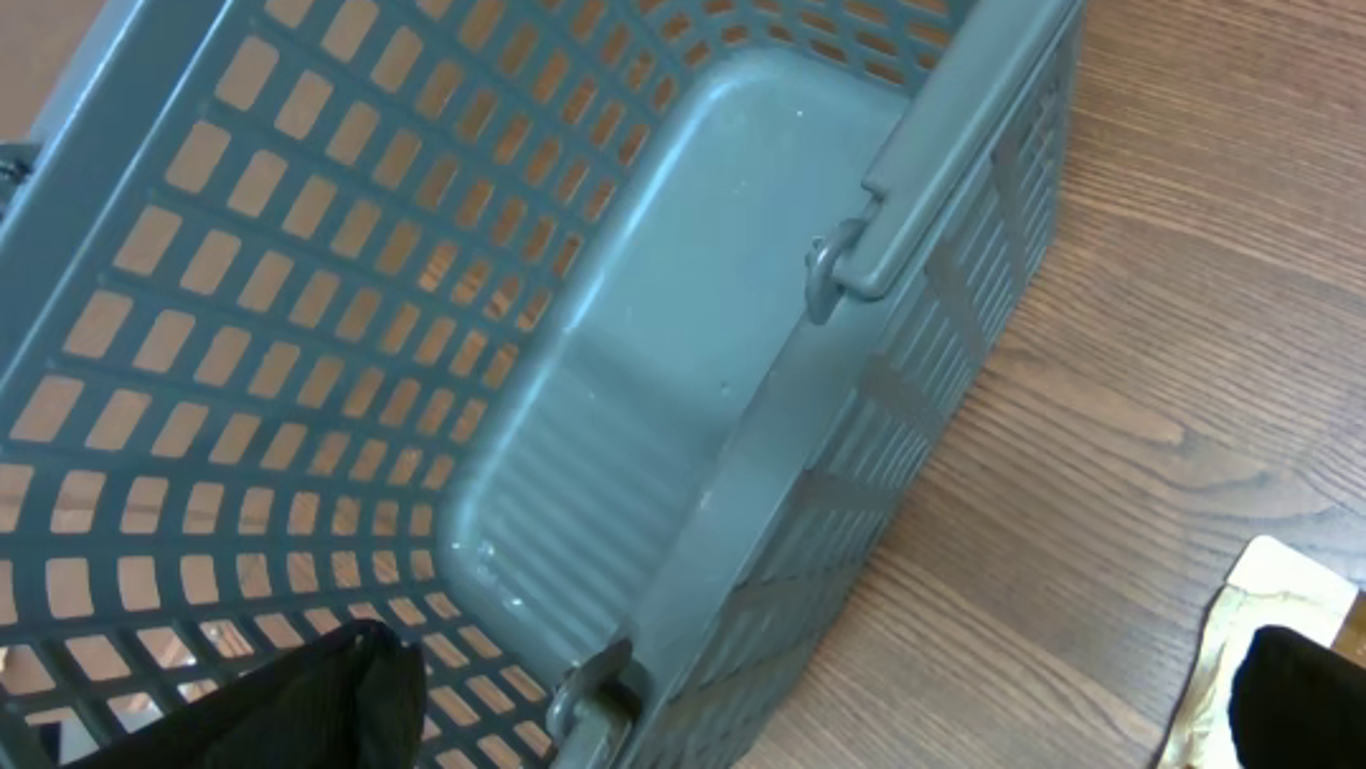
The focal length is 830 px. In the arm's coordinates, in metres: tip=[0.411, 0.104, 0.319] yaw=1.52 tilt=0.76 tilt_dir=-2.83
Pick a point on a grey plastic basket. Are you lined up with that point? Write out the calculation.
Grey plastic basket: pixel (529, 216)
Spot straight below the gripper: (1014, 604)
Gap right in the picture ≈ -0.231 m
Gap up in the picture ≈ 0.195 m
Picture right, in the arm's axes = (cos(yaw), sin(yaw)) = (cos(1.52), sin(1.52)) = (0.051, 0.999)
Picture up, in the arm's axes = (-sin(yaw), cos(yaw)) = (-0.999, 0.051)
Move = gap right * picture right + gap up * picture up = -0.231 * (0.051, 0.999) + 0.195 * (-0.999, 0.051) = (-0.207, -0.221) m
New position = tip + move = (0.411, 0.104) + (-0.207, -0.221) = (0.204, -0.117) m
Length of the move = sqrt((-0.207)^2 + (-0.221)^2) = 0.303 m
Lined up (within 0.02 m)? 0.303 >= 0.02, so no
